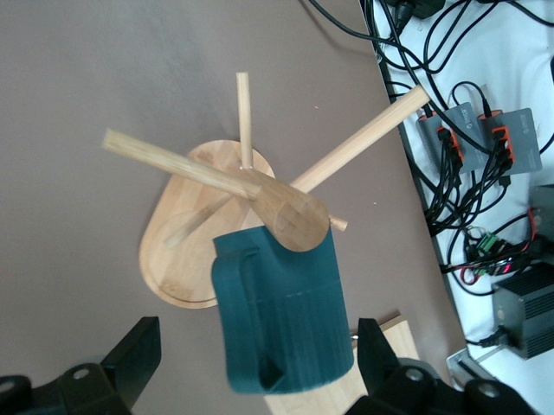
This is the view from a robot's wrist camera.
Let me know the depth of the cup near (281, 316). I need it in centimetres. A rough figure will do. Digits only. Answer: 18
If I'm looking through this camera, how far away is the surface at (486, 41), in centimetres? A rough figure will do. Digits only. Answer: 47
Seen from the camera, which is farther off, the surface at (381, 119) or the surface at (215, 18)? Answer: surface at (215, 18)
please estimate depth for the surface at (28, 42)
I need it in centimetres. A rough figure will do. Digits only. Answer: 34
How far does the camera sit from the surface at (228, 341), in centimetres? A rough figure will do. Digits only. Answer: 19
From the camera's point of view, is the surface at (26, 331) more than 23 centimetres away? (Y/N) Answer: Y
Can you tell how far the surface at (0, 218) is from the camera, in centimetres? A rough figure will do. Digits only. Answer: 37
